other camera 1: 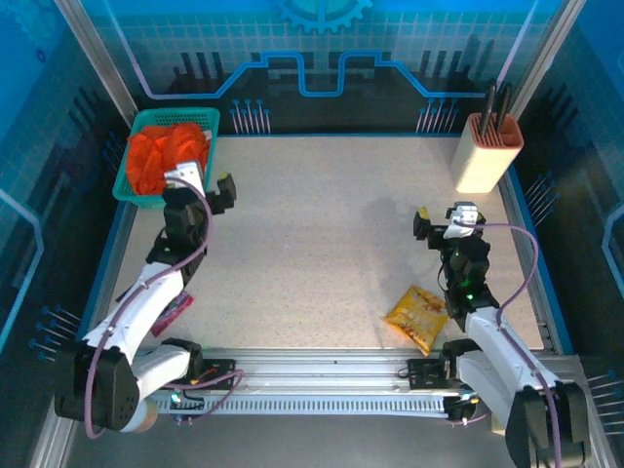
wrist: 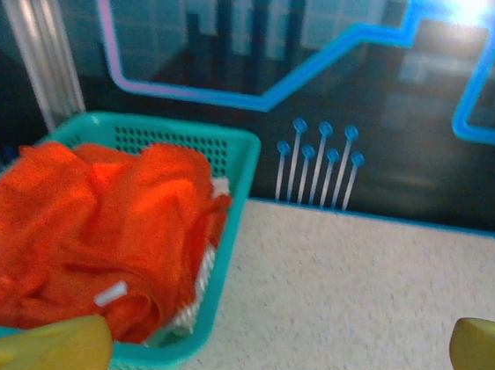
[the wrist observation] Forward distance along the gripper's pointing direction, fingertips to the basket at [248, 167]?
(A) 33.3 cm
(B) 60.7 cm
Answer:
(A)
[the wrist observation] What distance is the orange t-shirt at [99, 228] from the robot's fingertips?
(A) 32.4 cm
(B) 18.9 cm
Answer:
(A)
